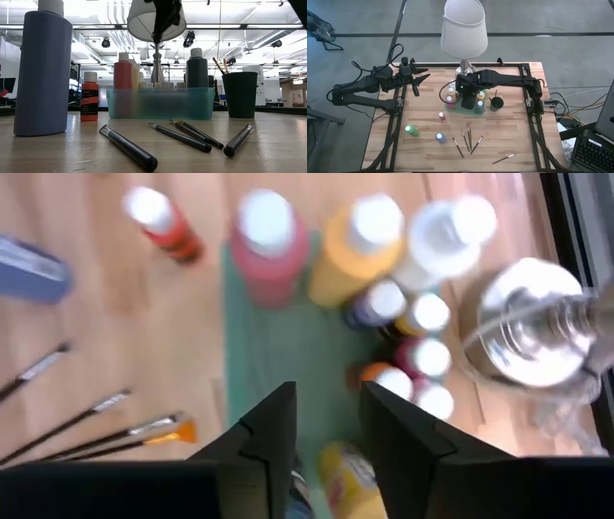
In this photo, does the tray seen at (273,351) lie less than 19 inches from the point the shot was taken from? yes
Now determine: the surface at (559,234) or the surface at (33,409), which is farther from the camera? surface at (559,234)
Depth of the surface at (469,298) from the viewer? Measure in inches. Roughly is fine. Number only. 13
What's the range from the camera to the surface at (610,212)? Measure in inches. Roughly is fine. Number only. 13
